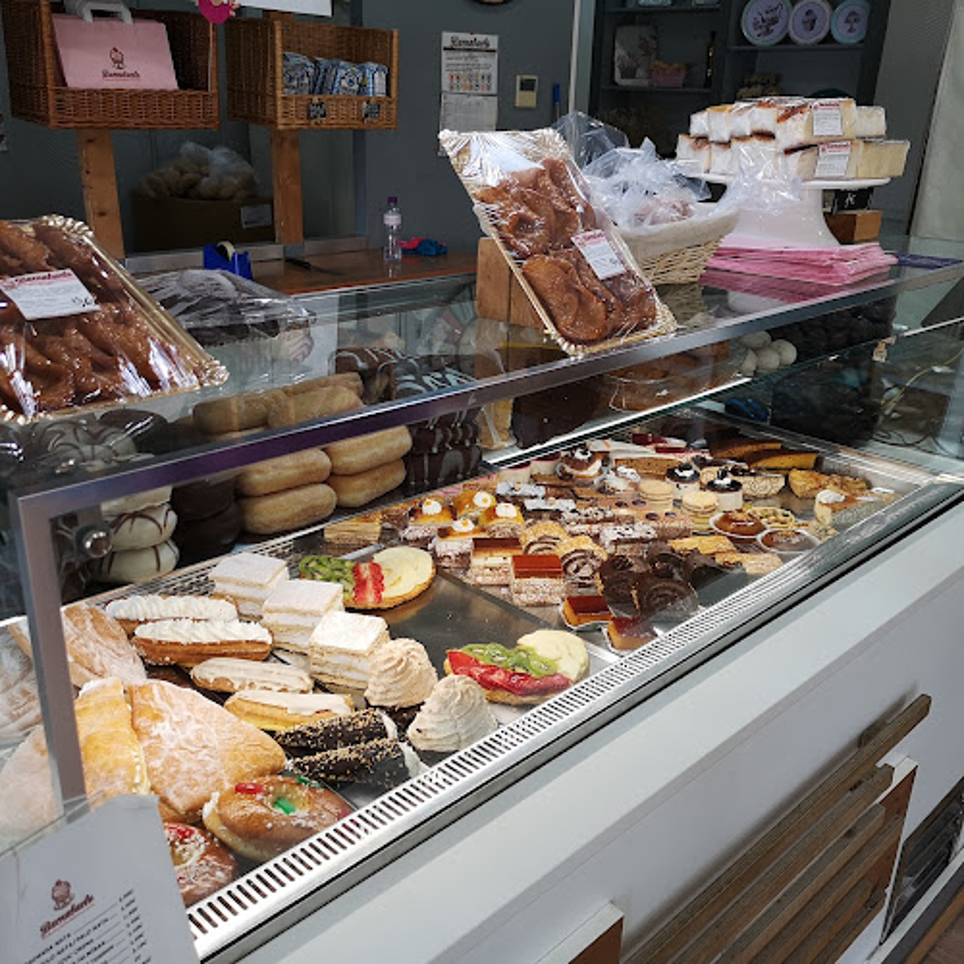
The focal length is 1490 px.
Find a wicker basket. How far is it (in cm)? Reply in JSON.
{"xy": [313, 43], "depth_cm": 309.2}
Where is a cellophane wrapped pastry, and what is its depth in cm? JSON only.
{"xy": [556, 240], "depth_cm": 150.4}
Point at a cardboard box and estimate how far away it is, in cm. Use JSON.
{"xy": [199, 222], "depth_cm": 350.8}
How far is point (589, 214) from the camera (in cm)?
153.8
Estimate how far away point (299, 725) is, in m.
1.50
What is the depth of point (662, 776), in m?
1.47
